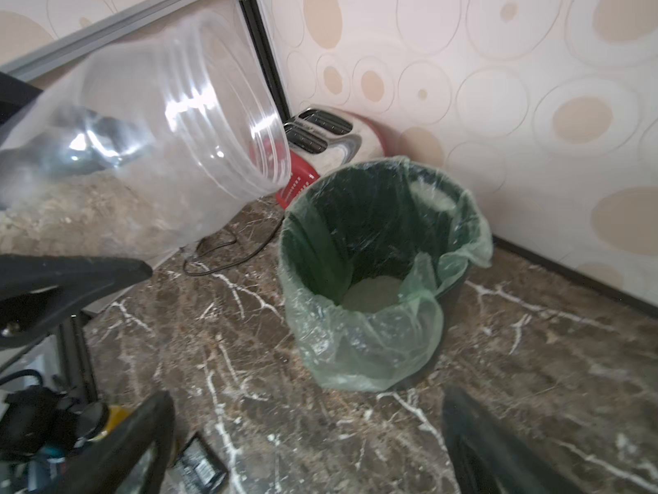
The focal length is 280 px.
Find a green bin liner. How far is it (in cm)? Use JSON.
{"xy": [386, 217], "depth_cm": 39.1}
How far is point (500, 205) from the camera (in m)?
0.508
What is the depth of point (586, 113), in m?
0.347
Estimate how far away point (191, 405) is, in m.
0.475
